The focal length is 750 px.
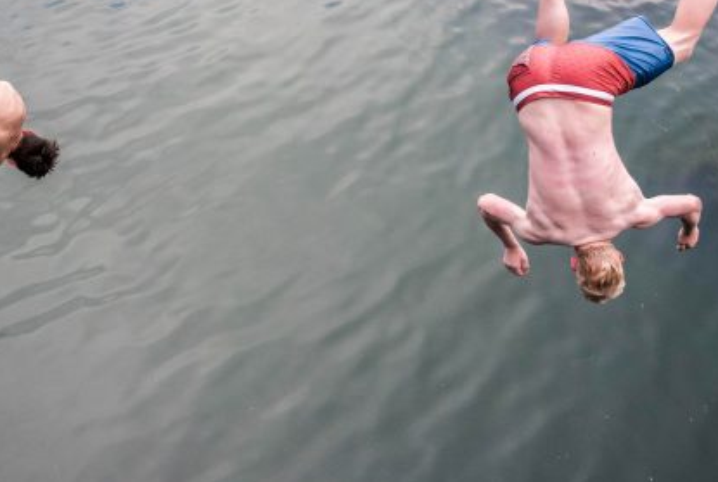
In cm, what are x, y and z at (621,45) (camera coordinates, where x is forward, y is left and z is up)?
(549, -183, 137)

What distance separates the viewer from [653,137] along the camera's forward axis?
8873 mm

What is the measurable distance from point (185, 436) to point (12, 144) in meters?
2.84

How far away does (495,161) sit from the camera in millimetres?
8441

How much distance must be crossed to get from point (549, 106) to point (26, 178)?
5.85 m

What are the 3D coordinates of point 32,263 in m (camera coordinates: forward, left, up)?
(7.37, 3.32, -0.23)

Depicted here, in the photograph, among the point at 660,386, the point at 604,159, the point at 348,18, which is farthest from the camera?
the point at 348,18

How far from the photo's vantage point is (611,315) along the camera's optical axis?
720 cm

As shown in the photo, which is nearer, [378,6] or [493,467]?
[493,467]

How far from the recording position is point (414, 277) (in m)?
7.35

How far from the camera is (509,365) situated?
22.2 feet

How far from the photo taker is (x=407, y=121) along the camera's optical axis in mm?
8860

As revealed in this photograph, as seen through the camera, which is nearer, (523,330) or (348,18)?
(523,330)

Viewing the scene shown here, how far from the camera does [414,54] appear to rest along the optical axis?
979cm

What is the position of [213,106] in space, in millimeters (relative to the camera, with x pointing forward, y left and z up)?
(8968, 1762, 1633)

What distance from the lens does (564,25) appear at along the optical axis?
18.4ft

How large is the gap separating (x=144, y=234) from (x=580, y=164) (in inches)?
173

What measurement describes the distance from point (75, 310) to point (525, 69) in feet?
15.0

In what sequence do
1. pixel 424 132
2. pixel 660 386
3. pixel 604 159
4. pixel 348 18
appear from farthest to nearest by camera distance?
pixel 348 18 > pixel 424 132 > pixel 660 386 > pixel 604 159

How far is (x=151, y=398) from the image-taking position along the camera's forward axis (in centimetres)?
644

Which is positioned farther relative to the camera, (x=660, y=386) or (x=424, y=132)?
(x=424, y=132)

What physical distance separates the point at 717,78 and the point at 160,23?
7216 mm

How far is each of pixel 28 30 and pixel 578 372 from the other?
8277 millimetres
